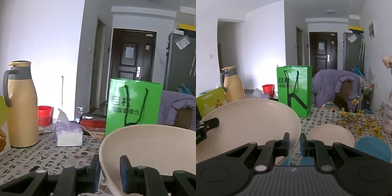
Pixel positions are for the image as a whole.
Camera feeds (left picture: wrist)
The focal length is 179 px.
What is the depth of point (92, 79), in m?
4.208
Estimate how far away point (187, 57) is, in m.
2.937
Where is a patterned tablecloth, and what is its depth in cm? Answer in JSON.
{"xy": [46, 159], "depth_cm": 58.2}
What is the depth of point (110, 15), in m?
4.431
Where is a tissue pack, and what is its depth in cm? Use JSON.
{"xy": [69, 134], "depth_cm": 68.7}
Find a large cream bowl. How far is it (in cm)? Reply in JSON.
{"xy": [175, 154], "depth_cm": 22.4}
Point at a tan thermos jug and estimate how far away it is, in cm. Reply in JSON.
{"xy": [22, 104], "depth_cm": 59.6}
